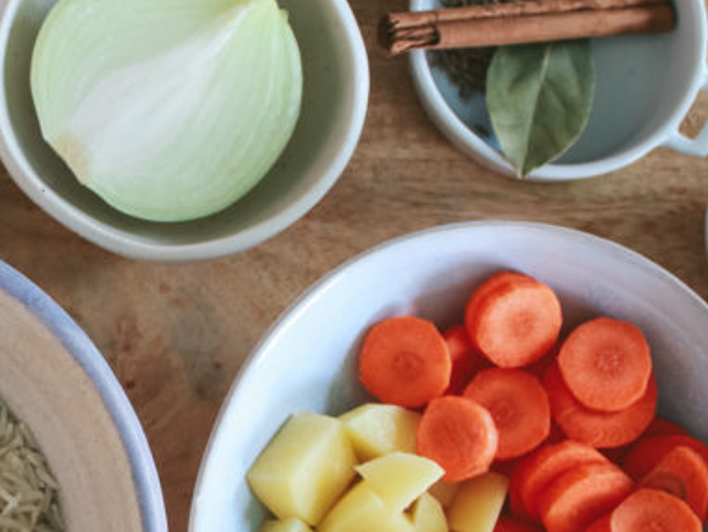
Need depth of the halved onion from the camera. Measure in inches.
Answer: 19.8 in.
How far are the small white bowl with handles seen at x=621, y=64 and the cinnamon stick seen at x=530, y=23 from each other in inches?
Answer: 1.5 in.
